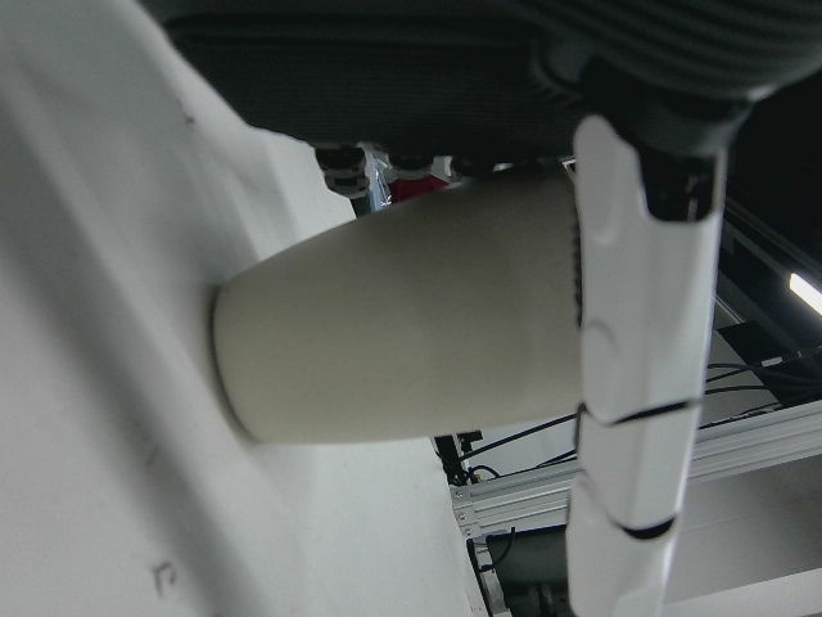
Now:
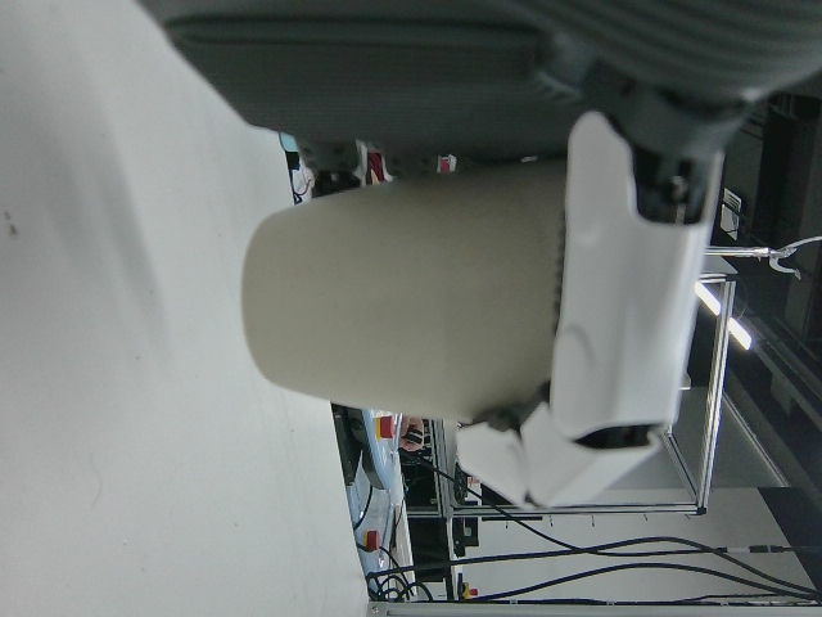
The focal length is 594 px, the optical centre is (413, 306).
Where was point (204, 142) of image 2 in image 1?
hidden
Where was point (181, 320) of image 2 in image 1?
[297, 222]
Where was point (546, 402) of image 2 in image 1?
on the gripper
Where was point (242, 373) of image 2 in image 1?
hidden
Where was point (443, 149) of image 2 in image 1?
on the gripper
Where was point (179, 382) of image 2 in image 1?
hidden
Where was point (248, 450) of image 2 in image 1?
hidden
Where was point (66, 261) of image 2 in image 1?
[224, 156]
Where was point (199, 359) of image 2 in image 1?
hidden
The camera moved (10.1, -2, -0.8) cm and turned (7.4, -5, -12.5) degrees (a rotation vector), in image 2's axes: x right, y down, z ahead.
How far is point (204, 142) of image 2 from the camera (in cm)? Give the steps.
Same point in image 1: hidden, so can't triangulate
Depth ≈ 36.5 cm
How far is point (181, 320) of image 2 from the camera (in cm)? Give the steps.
Same point in image 1: (297, 222)
Lens distortion: small
Corrected for the turn = (297, 222) rotated by (-7.4, 5, 12.5) degrees = (363, 282)
Shift in x = 363 - 181 = 182 px
Pixels from centre = 363 - 413 = -50 px
Depth = (focal length · move right - pixels from centre · move ahead) / shift = (594 · 10.1 - (-50) · (-0.8)) / 182 = (5999.4 - 40) / 182 = 5959.4 / 182 = 32.7 cm
